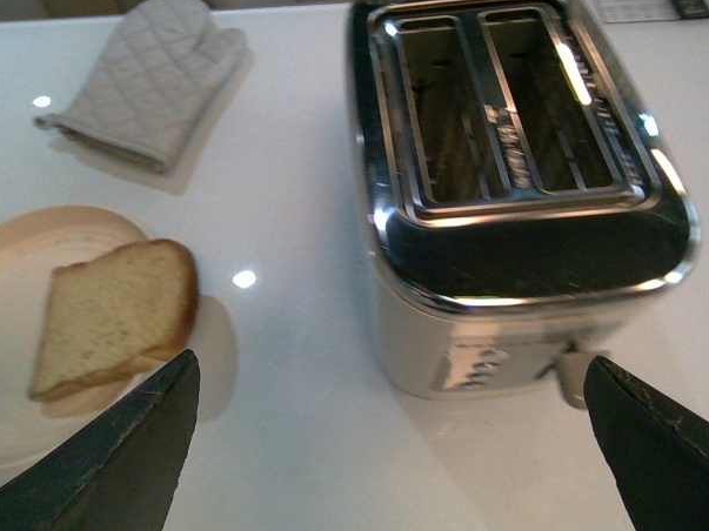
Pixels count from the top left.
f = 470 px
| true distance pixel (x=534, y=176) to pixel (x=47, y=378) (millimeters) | 360 |
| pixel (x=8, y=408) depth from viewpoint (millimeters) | 364 |
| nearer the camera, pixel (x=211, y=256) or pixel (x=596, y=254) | pixel (x=596, y=254) |
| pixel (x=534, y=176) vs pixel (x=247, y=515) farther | pixel (x=247, y=515) |
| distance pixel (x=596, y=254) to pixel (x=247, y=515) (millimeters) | 283 |
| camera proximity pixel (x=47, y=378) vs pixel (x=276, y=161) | pixel (x=47, y=378) |
